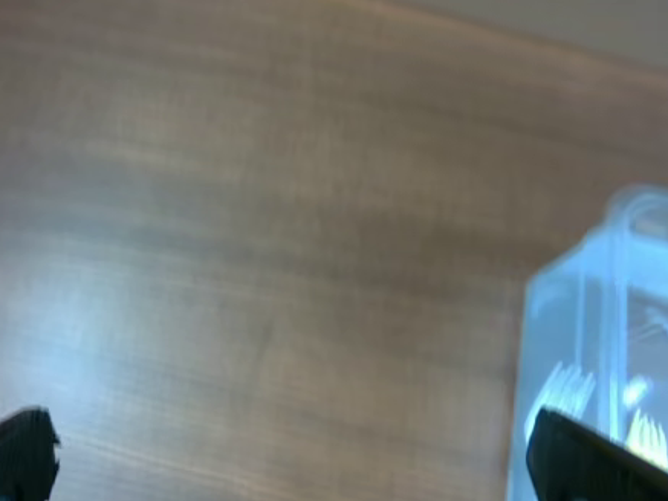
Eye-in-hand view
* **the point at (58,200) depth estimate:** 30.6cm.
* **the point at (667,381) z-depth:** 32.5cm.
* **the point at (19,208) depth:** 30.0cm.
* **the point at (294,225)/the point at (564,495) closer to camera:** The point at (564,495).
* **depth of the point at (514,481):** 28.3cm.
